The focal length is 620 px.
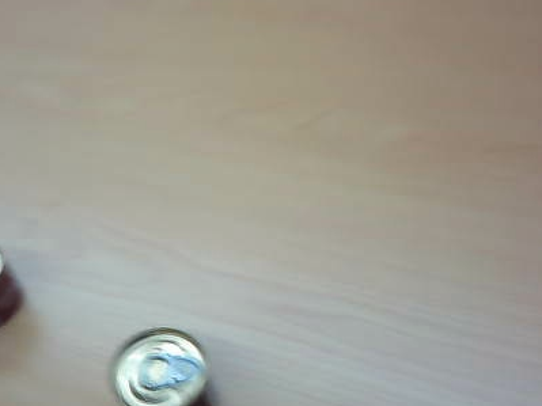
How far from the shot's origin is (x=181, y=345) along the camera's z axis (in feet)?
1.11

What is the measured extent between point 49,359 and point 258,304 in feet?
0.47

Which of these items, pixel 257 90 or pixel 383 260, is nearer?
pixel 383 260

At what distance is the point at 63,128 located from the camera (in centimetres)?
58.8

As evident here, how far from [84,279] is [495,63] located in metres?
0.42

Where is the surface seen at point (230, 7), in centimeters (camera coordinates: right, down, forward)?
(-4.8, -22.7, 73.8)

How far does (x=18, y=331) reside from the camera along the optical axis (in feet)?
1.35

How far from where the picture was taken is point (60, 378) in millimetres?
382

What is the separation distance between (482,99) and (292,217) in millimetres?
212

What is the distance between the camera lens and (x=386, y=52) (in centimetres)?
63.3

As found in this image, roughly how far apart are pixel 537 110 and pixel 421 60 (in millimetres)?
122

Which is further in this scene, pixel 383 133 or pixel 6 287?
pixel 383 133

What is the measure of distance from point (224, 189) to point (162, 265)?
3.58 inches

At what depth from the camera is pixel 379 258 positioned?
1.433 ft

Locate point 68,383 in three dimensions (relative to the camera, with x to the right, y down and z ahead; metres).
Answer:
(-0.128, 0.115, 0.378)

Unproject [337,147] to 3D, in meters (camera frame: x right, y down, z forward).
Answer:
(0.056, -0.046, 0.531)

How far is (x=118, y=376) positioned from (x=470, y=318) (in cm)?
21.9

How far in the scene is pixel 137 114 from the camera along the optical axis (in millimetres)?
594

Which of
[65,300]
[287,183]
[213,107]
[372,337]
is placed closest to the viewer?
[372,337]

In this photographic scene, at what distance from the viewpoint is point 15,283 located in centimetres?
41.5

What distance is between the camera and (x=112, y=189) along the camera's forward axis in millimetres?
516

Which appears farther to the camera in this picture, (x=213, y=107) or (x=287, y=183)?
(x=213, y=107)

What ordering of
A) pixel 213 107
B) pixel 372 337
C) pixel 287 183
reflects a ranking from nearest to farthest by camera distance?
1. pixel 372 337
2. pixel 287 183
3. pixel 213 107
